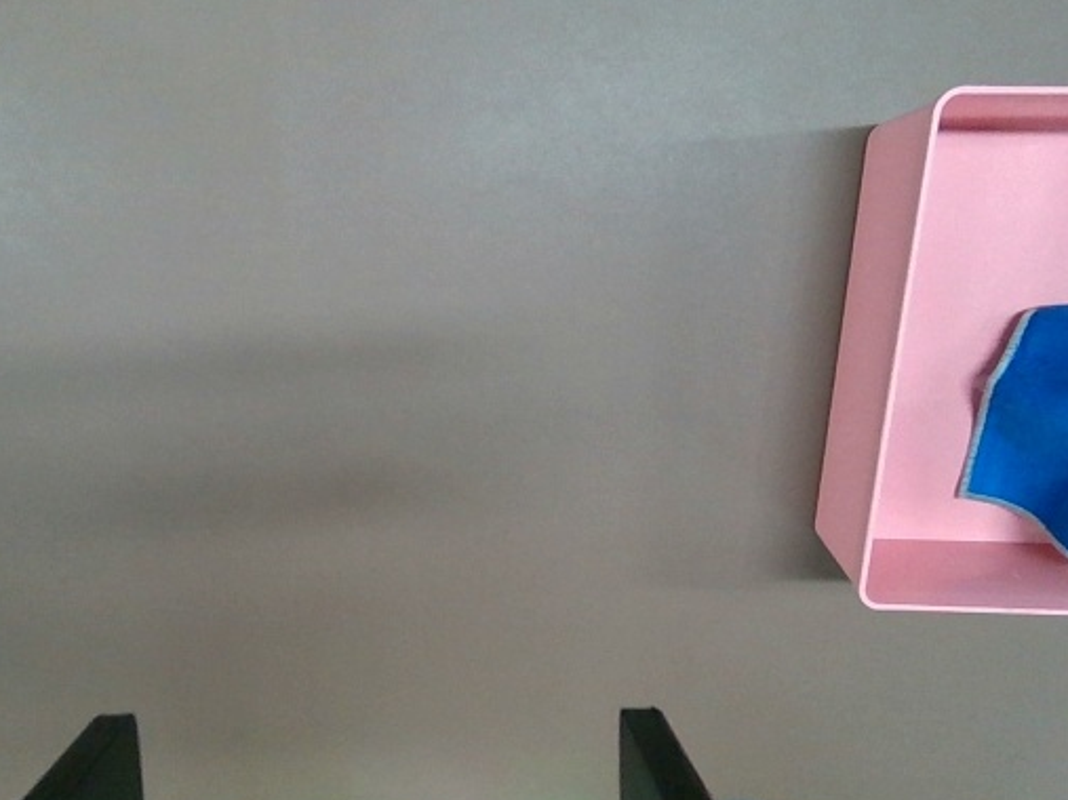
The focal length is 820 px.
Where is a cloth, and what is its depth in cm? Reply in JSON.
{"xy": [1037, 449], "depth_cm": 56.5}
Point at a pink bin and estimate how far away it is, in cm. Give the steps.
Pixel: (982, 207)
Endpoints: (960, 89), (960, 609)
Size in the image = 609 − 89 = 520 px
Actual size ≈ 32.6 cm
Depth = focal length × actual size ÷ size in the image = 820 × 32.6 ÷ 520 = 51.4 cm
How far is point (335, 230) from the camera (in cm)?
58.7
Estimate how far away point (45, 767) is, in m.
0.725
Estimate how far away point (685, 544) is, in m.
0.634
